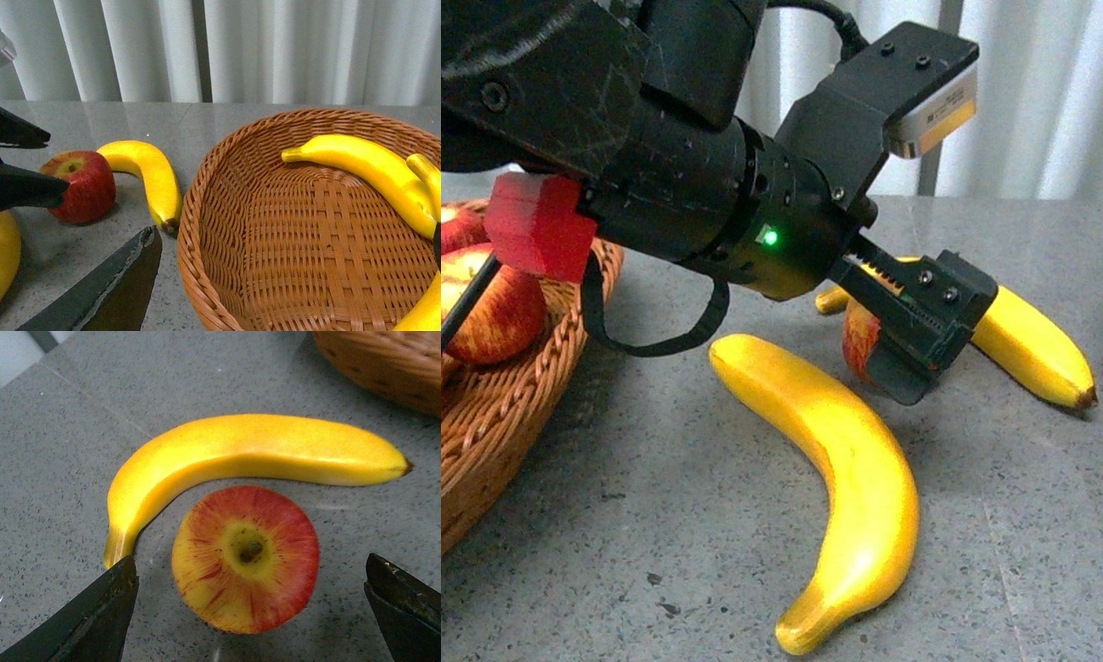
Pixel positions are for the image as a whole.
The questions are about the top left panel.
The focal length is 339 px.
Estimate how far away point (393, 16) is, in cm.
56.9
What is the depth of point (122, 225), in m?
0.33
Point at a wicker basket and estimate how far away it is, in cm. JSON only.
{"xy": [242, 203], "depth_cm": 33.8}
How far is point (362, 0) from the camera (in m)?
0.54
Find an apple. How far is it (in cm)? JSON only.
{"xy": [82, 186], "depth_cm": 31.4}
